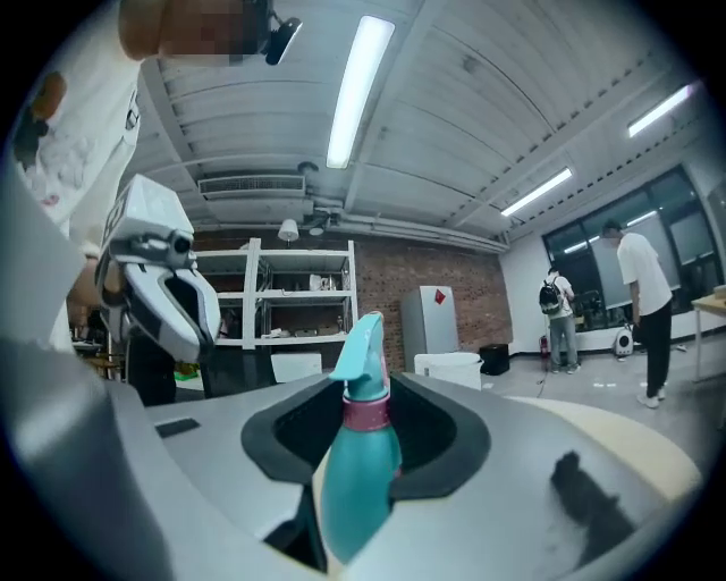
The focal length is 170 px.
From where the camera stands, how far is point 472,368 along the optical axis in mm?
356

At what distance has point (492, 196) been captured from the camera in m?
2.062

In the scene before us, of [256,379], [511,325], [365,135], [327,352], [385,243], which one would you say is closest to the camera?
[256,379]

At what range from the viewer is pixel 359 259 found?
2.625 meters

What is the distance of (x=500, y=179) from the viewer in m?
1.873

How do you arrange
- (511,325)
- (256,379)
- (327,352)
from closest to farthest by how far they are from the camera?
(256,379) < (327,352) < (511,325)

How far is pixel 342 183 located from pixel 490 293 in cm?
373.1

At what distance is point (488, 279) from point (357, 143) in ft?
12.334

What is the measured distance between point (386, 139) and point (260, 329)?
2.564 m

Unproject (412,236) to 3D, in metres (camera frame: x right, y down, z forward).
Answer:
(0.759, -0.924, 2.811)

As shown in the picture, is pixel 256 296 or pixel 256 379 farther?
pixel 256 296

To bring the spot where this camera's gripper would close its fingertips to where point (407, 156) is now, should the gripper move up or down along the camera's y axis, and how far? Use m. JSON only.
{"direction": "up", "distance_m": 1.650}

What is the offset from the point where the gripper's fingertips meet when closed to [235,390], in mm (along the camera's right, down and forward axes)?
(-821, 575, 714)

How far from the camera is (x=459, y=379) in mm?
351

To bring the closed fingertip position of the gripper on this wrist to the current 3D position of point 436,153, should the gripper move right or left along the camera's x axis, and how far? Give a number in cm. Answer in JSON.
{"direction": "right", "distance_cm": 82.1}

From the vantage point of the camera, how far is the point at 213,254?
1.380m

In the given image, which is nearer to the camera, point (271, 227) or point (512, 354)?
point (271, 227)

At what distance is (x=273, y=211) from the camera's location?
77.22 inches

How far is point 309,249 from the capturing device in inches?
94.94

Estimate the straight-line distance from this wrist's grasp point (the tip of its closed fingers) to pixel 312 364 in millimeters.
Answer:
1608

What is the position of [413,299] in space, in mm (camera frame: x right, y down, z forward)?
(603, 112, 2227)

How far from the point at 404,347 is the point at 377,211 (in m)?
2.257

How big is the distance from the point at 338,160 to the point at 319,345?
211.1cm

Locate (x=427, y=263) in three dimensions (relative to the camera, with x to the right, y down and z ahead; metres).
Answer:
(1.080, -0.489, 3.018)

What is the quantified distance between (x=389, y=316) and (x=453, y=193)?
2.183m

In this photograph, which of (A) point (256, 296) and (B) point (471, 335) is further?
(B) point (471, 335)

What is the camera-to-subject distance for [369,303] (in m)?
2.517
